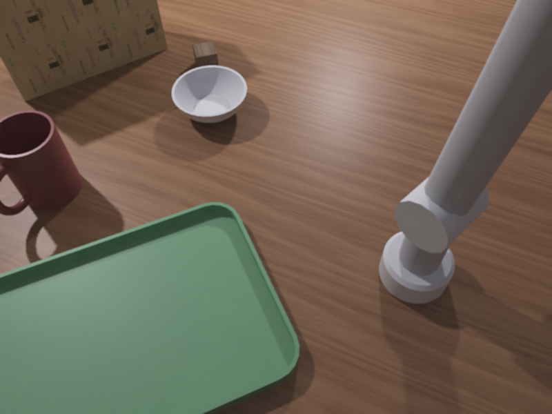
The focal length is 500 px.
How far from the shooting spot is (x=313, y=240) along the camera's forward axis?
21.31 inches

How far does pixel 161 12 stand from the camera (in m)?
0.791

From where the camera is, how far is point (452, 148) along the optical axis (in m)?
0.349

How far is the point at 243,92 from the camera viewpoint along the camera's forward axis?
2.087 ft

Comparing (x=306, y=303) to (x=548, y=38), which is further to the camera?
(x=306, y=303)

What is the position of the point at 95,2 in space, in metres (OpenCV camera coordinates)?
(-0.226, -0.256, 0.631)

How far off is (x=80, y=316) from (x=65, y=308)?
19mm

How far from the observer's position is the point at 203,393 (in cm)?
44.6

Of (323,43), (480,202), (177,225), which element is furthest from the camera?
(323,43)

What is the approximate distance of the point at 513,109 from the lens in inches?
11.60

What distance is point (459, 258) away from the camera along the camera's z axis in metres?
0.526

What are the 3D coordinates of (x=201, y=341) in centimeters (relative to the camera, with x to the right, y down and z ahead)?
(-7.0, 12.7, 47.4)

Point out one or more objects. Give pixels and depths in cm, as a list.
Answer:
- cube (205, 54): 68.1 cm
- bowl (209, 93): 67.2 cm

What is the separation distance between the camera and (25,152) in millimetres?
568

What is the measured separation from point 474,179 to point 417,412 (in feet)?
0.708

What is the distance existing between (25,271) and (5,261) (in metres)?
0.037

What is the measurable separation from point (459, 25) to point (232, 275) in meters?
0.533

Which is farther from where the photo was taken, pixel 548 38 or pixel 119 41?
pixel 119 41
